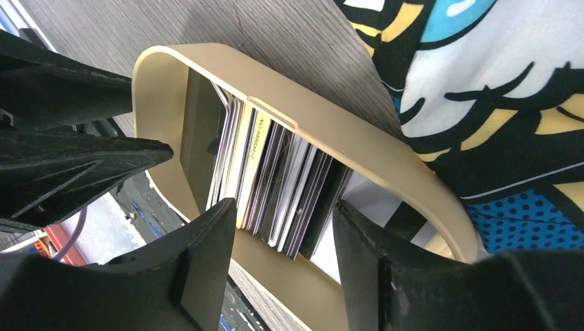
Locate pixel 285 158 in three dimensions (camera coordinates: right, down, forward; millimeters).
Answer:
(-1, -5, 141)

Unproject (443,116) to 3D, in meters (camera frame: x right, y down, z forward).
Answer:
(0.050, -0.017, 0.096)

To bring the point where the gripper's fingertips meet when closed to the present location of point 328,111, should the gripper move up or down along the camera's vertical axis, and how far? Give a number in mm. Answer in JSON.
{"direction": "up", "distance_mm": 43}

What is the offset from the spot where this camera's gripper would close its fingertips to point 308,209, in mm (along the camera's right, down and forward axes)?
(13, 3, 3)

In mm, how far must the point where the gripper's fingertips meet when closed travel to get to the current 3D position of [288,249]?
35

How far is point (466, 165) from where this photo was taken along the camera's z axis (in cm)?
10.0

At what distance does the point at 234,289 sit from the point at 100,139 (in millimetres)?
189

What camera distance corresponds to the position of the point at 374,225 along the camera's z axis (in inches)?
4.11

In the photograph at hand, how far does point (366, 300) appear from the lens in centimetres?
8.6

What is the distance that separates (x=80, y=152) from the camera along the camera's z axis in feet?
0.455

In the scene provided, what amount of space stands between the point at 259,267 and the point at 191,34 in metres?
0.148

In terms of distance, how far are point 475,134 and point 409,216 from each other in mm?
46

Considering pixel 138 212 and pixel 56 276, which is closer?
pixel 56 276

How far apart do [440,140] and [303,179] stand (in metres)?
0.063

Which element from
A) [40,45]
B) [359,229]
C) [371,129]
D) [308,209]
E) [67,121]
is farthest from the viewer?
[40,45]

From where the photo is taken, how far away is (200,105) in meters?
0.170

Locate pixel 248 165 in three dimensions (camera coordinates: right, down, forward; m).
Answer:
(-0.021, -0.002, 0.154)

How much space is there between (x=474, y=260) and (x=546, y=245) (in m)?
0.029

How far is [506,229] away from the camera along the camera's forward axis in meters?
0.103

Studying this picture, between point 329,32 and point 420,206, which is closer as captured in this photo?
point 420,206

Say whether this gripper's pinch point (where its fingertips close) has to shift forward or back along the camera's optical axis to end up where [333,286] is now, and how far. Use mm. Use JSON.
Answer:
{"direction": "forward", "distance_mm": 21}

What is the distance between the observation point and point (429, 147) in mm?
102

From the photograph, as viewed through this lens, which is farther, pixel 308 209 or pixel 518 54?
pixel 308 209

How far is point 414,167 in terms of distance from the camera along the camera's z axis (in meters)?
0.109

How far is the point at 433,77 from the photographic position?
0.088m

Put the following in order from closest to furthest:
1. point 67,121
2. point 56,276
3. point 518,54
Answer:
1. point 56,276
2. point 518,54
3. point 67,121

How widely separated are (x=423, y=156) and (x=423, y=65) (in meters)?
0.032
